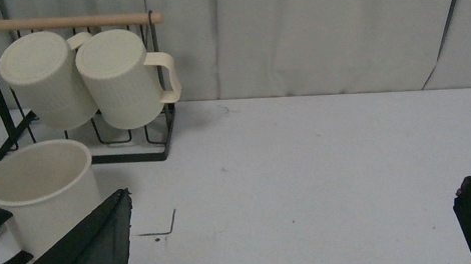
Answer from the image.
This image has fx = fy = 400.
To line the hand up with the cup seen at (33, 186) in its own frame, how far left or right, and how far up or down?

Left: 22.9cm, then down: 21.4cm

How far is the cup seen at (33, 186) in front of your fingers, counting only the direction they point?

23.7cm

